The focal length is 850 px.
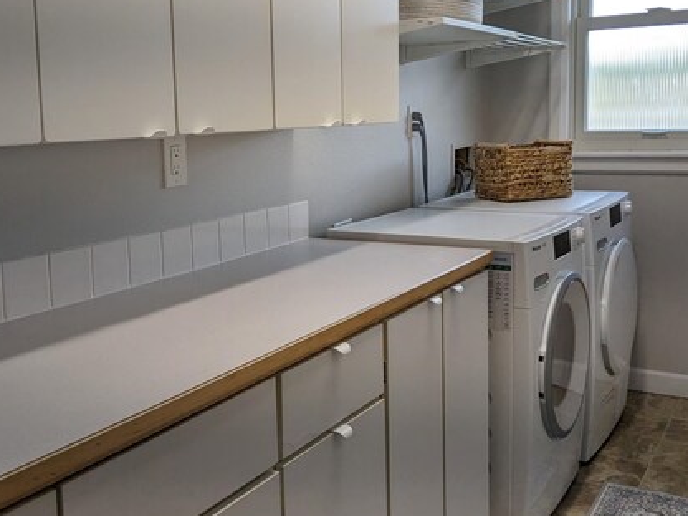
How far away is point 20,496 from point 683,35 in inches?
136

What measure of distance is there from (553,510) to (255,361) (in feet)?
5.58

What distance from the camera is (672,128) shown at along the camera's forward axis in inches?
146

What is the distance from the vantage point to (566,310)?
2.64 meters

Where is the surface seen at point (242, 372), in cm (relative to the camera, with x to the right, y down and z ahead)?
(-16, 18, 130)

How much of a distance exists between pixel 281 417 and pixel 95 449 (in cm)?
45

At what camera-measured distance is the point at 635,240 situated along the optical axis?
12.4 feet

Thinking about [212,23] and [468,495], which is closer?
[212,23]

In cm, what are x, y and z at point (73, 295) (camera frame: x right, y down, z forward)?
(-56, 8, 172)

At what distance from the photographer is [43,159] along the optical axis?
1.65m

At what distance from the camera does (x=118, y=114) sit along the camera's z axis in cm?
139

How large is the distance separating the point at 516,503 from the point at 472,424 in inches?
13.7

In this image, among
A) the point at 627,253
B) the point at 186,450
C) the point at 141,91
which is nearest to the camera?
the point at 186,450

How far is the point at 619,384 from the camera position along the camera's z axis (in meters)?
3.30

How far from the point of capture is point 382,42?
2.21 metres

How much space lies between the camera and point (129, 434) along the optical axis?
3.55ft

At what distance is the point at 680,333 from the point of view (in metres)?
3.74

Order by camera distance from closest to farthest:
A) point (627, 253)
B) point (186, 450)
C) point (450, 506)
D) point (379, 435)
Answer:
point (186, 450) < point (379, 435) < point (450, 506) < point (627, 253)

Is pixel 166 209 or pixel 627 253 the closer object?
pixel 166 209

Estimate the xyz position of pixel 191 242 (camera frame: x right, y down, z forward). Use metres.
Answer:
(-0.38, -0.04, 2.07)

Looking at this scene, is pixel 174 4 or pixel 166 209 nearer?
pixel 174 4

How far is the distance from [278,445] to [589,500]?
173 centimetres

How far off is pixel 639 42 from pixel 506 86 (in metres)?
0.58
